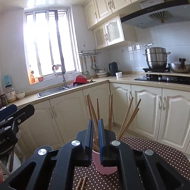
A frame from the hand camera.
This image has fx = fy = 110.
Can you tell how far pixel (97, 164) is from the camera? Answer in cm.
Estimated at 25.9 cm.
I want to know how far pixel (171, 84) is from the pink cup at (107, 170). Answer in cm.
Somewhere around 86.7 cm.
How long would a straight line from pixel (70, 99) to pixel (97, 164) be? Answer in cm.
Somewhere around 101.9 cm.
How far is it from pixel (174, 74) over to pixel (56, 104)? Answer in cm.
I'd say 126.5 cm.
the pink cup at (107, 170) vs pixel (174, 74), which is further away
Pixel (174, 74) lies farther out.
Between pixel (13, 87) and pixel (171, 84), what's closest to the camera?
Looks like pixel (171, 84).
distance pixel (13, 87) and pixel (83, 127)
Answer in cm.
Roughly 118.0 cm.
